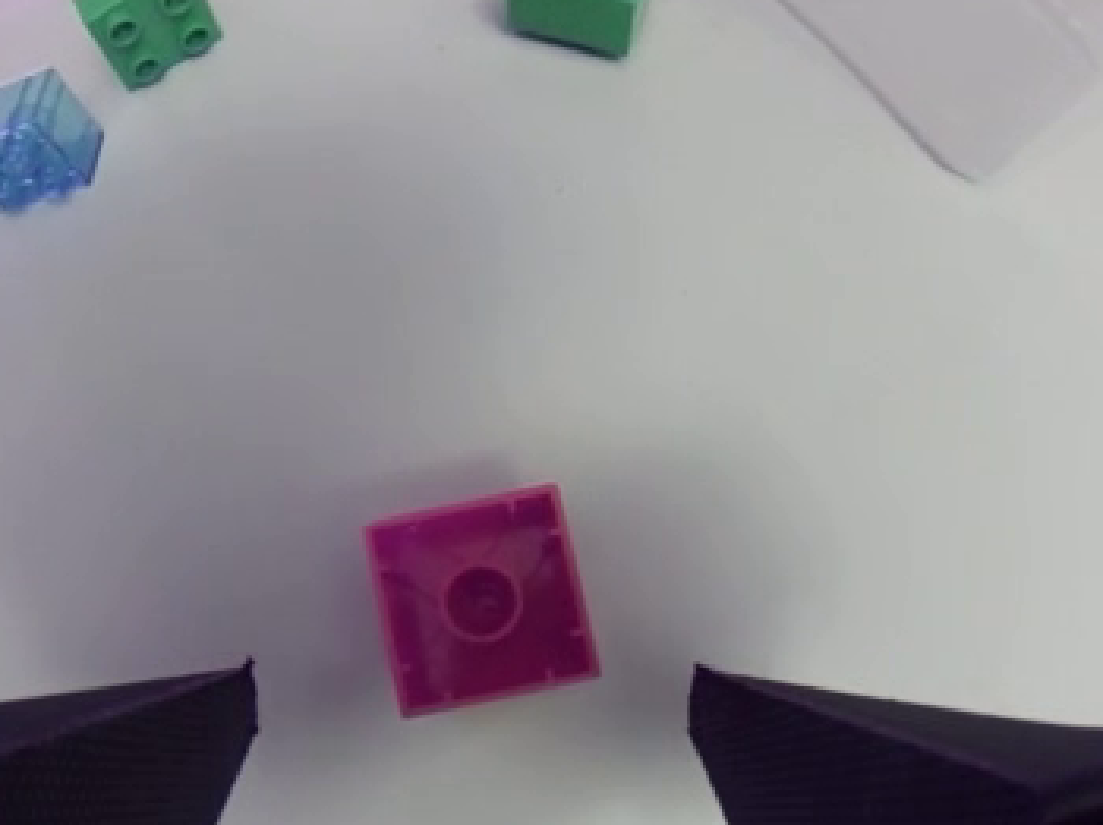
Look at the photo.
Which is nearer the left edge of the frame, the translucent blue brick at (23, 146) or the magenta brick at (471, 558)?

The translucent blue brick

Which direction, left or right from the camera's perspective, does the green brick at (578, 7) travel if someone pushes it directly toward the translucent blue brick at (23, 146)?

Left

